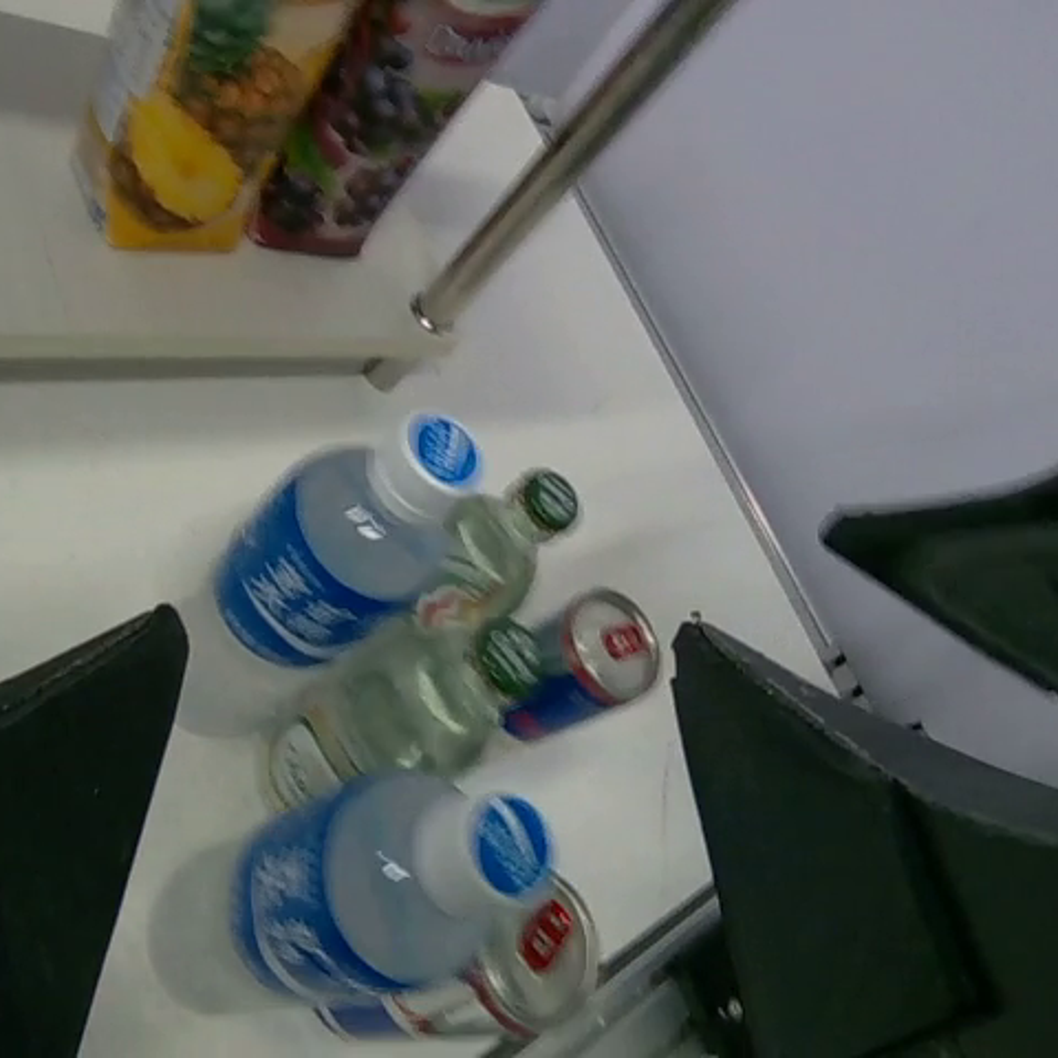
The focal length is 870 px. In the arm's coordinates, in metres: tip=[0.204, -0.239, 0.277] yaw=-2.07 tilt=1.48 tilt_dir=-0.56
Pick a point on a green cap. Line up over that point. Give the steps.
Green cap: pixel (503, 649)
Going straight down, the gripper lands at: (70, 884)
Gap right in the picture ≈ 0.088 m
Gap up in the picture ≈ 0.060 m
Picture right, in the arm's axes = (cos(yaw), sin(yaw)) = (cos(-2.07), sin(-2.07)) = (-0.479, -0.878)
Picture up, in the arm's axes = (-sin(yaw), cos(yaw)) = (0.878, -0.479)
Move = gap right × picture right + gap up × picture up = 0.088 × (-0.479, -0.878) + 0.060 × (0.878, -0.479) = (0.011, -0.106) m
Goal = tip + move = (0.204, -0.239) + (0.011, -0.106) = (0.215, -0.345) m
Distance to move = √(0.011² + (-0.106)²) = 0.107 m
Already lined up (within 0.02 m)? 0.107 ≥ 0.02, so no
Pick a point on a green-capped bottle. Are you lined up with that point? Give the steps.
Green-capped bottle: pixel (422, 695)
Going straight down, the gripper lands at: (70, 884)
Gap right in the picture ≈ 0.079 m
Gap up in the picture ≈ 0.054 m
Picture right, in the arm's axes = (cos(yaw), sin(yaw)) = (cos(-2.07), sin(-2.07)) = (-0.479, -0.878)
Picture up, in the arm's axes = (-sin(yaw), cos(yaw)) = (0.878, -0.479)
Move = gap right × picture right + gap up × picture up = 0.079 × (-0.479, -0.878) + 0.054 × (0.878, -0.479) = (0.010, -0.095) m
Goal = tip + move = (0.204, -0.239) + (0.010, -0.095) = (0.214, -0.334) m
Distance to move = √(0.010² + (-0.095)²) = 0.096 m
Lined up (within 0.02 m)? 0.096 ≥ 0.02, so no
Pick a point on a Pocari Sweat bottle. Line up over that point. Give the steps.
Pocari Sweat bottle: pixel (371, 891)
Going straight down, the gripper lands at: (70, 884)
Gap right in the picture ≈ 0.044 m
Gap up in the picture ≈ -0.022 m
Picture right, in the arm's axes = (cos(yaw), sin(yaw)) = (cos(-2.07), sin(-2.07)) = (-0.479, -0.878)
Picture up, in the arm's axes = (-sin(yaw), cos(yaw)) = (0.878, -0.479)
Move = gap right × picture right + gap up × picture up = 0.044 × (-0.479, -0.878) + (-0.022) × (0.878, -0.479) = (-0.040, -0.028) m
Goal = tip + move = (0.204, -0.239) + (-0.040, -0.028) = (0.164, -0.267) m
Distance to move = √((-0.040)² + (-0.028)²) = 0.049 m
Already lined up (within 0.02 m)? 0.049 ≥ 0.02, so no
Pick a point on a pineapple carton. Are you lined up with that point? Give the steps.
Pineapple carton: pixel (206, 87)
Going straight down, the gripper lands at: (70, 884)
Gap right in the picture ≈ -0.053 m, ignoring height (the point only appears right of the landing spot because of the viewpoint)
Gap up in the picture ≈ 0.268 m
Picture right, in the arm's axes = (cos(yaw), sin(yaw)) = (cos(-2.07), sin(-2.07)) = (-0.479, -0.878)
Picture up, in the arm's axes = (-sin(yaw), cos(yaw)) = (0.878, -0.479)
Move = gap right × picture right + gap up × picture up = -0.053 × (-0.479, -0.878) + 0.268 × (0.878, -0.479) = (0.261, -0.082) m
Goal = tip + move = (0.204, -0.239) + (0.261, -0.082) = (0.465, -0.321) m
Distance to move = √(0.261² + (-0.082)²) = 0.274 m
Lined up (within 0.02 m)? 0.274 ≥ 0.02, so no
